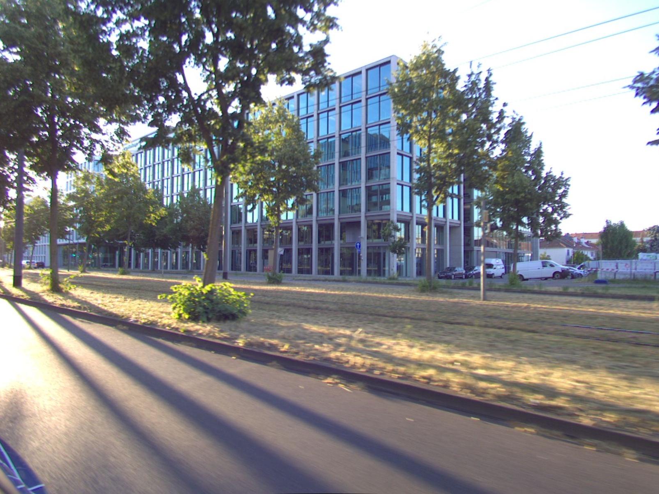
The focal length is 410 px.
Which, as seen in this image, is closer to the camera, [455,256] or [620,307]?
[620,307]

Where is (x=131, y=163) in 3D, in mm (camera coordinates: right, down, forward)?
(-7485, -3083, 15541)

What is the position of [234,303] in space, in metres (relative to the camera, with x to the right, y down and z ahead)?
(-2.14, 1.23, 9.26)

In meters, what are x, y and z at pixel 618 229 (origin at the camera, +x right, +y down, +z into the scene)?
(30.87, -1.81, 43.96)

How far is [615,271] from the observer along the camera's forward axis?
32884mm

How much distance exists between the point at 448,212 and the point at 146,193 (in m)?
36.7

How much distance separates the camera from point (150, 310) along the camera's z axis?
1031cm

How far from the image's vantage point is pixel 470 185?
16.1 m

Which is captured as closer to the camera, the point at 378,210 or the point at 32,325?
the point at 32,325

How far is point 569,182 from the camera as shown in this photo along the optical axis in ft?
82.7

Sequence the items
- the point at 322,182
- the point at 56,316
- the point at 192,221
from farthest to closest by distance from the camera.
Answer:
1. the point at 192,221
2. the point at 322,182
3. the point at 56,316

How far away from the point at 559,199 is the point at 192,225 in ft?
137

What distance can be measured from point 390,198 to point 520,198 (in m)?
22.4

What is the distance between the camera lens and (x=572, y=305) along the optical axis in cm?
1217

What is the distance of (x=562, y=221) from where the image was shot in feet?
83.2

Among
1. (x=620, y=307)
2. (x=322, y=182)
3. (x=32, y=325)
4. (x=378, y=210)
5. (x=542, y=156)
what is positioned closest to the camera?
(x=32, y=325)

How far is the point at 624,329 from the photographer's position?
25.6 feet

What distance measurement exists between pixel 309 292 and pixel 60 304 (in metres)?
9.49

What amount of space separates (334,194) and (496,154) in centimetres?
3535

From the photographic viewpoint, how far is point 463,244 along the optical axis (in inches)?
2249

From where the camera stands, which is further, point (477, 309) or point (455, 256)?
point (455, 256)

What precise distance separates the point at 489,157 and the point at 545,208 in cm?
1111

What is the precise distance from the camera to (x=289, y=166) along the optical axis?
21642mm
